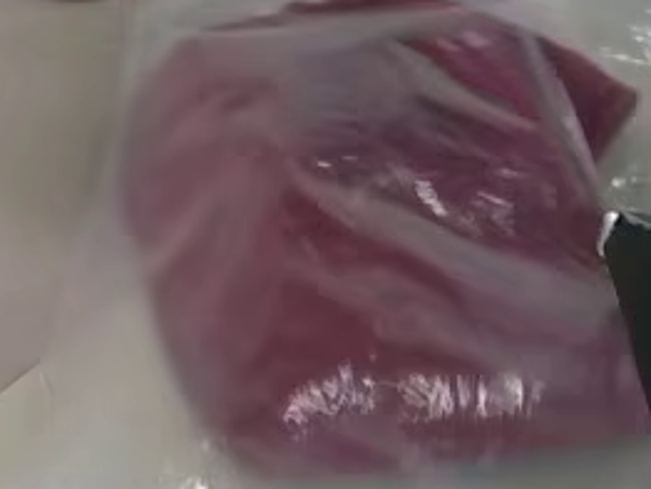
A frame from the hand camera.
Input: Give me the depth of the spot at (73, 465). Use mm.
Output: About 237 millimeters.
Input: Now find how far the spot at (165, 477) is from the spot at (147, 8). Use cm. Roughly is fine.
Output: About 28 centimeters.
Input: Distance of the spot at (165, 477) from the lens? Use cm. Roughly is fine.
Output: About 24 centimeters.
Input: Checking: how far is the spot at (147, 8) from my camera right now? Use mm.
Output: About 452 millimeters.
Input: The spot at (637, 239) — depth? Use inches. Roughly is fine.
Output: About 4 inches.
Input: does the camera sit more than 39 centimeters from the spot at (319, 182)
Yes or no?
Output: No.
